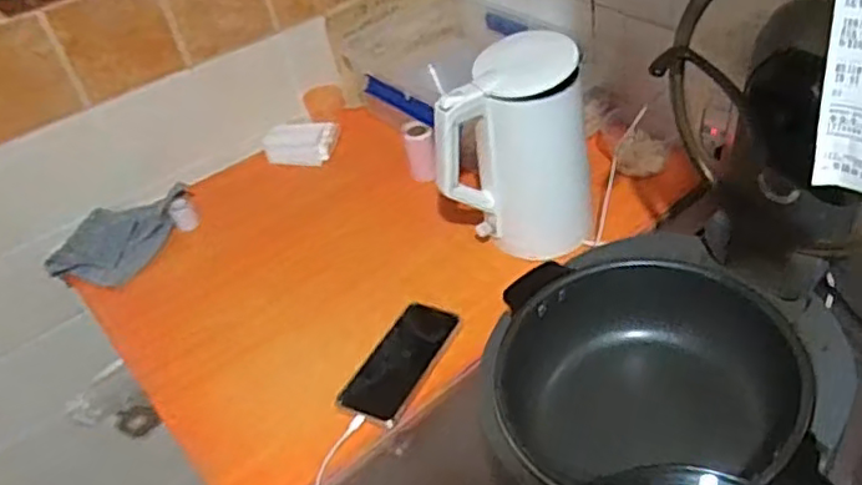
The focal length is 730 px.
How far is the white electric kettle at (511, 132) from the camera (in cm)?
94.9
